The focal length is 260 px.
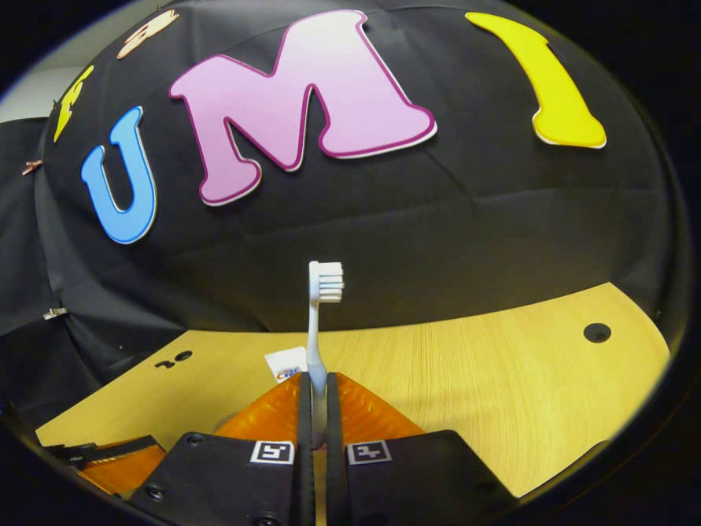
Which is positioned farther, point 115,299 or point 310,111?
point 115,299

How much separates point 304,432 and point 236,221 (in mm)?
367

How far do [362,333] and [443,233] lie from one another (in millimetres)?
259

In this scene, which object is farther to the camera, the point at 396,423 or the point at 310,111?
the point at 310,111

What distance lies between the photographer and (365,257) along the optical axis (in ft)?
1.209

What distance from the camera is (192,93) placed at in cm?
26.4

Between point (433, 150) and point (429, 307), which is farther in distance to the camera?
point (429, 307)

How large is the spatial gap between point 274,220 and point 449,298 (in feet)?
1.001

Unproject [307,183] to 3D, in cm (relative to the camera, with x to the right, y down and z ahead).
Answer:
(-5.5, -12.0, 32.0)

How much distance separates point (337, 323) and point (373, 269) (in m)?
0.160

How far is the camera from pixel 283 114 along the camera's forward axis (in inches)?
10.79

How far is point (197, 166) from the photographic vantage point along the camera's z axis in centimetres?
32.5

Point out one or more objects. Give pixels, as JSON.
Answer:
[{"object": "white toothpaste tube", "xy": [285, 364]}]

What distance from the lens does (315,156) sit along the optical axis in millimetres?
298

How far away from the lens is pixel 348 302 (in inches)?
16.94

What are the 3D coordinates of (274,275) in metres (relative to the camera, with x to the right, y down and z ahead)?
(-0.131, 0.026, 0.422)

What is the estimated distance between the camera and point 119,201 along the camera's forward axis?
1.214 ft

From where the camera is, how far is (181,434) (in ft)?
0.764
